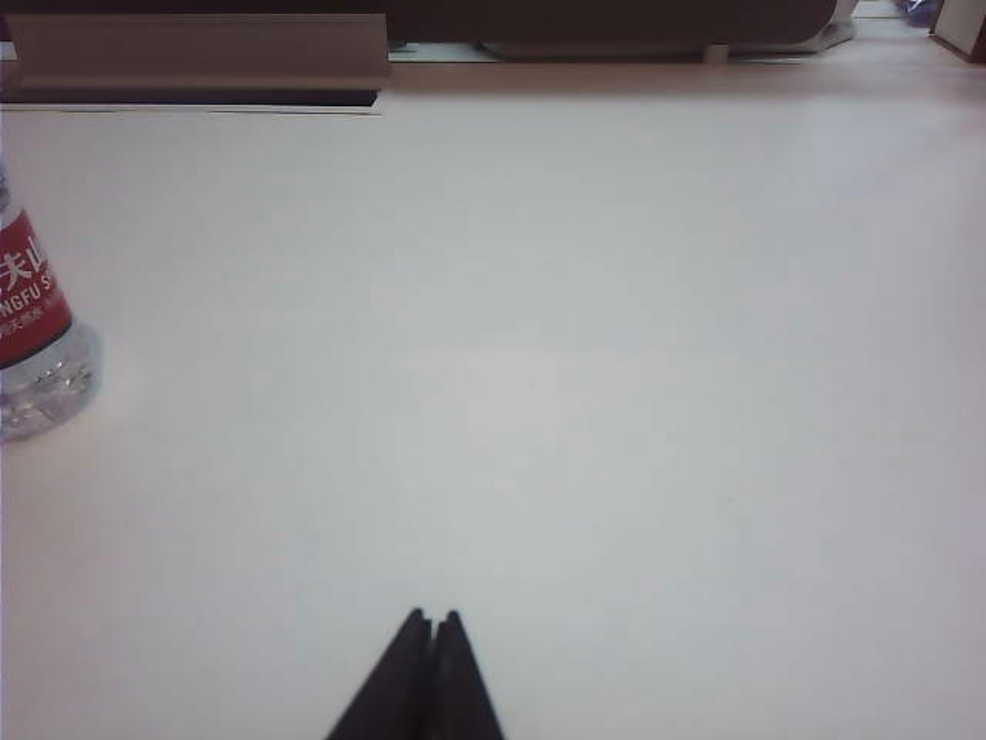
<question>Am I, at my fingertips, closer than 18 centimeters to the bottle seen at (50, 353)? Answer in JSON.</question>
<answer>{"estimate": false}</answer>
